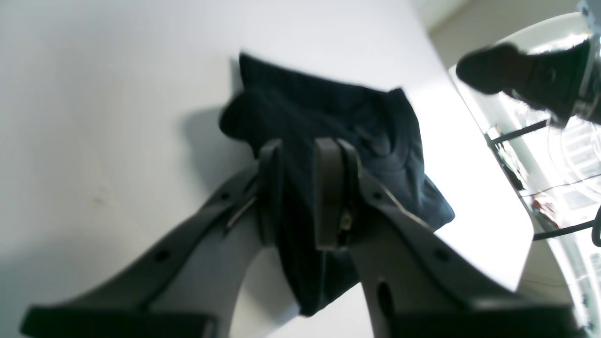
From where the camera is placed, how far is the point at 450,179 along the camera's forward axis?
1.426 ft

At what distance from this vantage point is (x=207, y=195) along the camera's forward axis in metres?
0.21

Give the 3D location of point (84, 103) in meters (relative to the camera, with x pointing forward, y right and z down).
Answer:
(0.187, -0.164, -0.051)

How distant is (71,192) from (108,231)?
0.113ft

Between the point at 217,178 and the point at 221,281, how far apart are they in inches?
6.03

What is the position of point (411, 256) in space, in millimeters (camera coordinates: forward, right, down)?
(63, 26, 21)

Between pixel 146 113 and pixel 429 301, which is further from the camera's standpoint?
pixel 146 113

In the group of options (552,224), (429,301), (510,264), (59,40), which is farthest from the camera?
(552,224)

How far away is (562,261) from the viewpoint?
1.27 metres

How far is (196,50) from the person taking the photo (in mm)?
254

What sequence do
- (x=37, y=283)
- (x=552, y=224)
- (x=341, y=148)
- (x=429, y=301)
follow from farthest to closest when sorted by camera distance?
(x=552, y=224), (x=37, y=283), (x=341, y=148), (x=429, y=301)

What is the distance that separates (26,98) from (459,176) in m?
0.55

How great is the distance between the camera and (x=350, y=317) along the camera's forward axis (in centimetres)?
23.5

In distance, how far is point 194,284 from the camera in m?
0.06

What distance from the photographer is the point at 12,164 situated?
15.5 cm

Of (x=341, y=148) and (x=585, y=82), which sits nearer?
(x=341, y=148)

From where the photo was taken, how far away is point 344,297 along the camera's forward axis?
24.0 cm

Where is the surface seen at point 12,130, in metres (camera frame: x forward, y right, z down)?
(0.160, -0.189, -0.026)

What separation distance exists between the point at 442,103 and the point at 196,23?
467 mm

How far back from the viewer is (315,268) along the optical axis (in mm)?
206

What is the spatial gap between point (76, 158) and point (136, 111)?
55 millimetres

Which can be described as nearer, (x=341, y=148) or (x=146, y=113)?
(x=341, y=148)

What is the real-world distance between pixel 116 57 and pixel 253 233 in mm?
216
